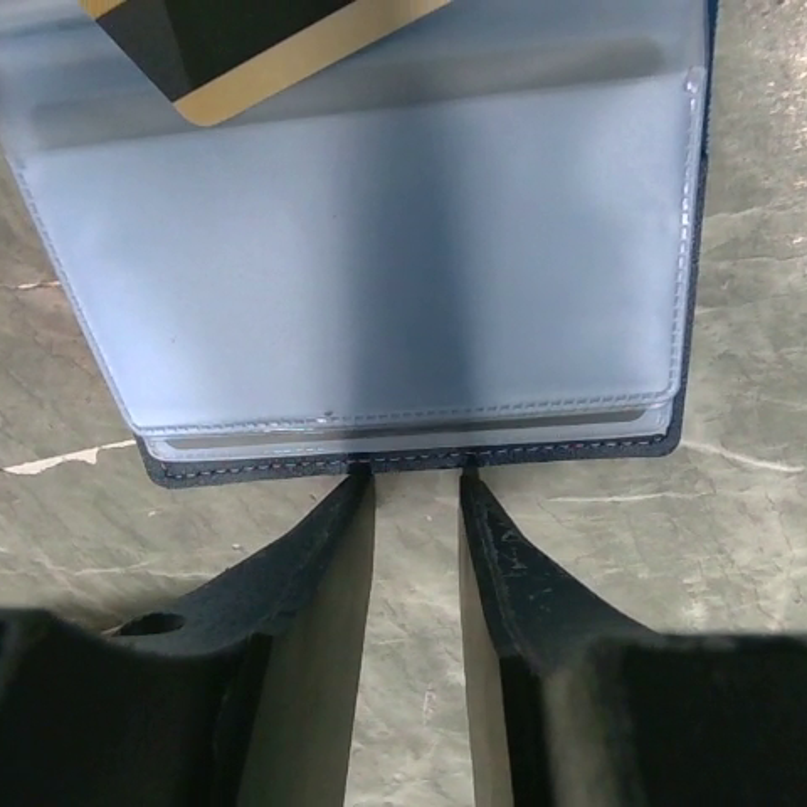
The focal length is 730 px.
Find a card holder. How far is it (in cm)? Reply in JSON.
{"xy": [375, 268], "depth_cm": 10.5}
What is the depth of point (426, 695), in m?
0.198
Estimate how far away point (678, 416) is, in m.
0.128
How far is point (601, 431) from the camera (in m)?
0.124
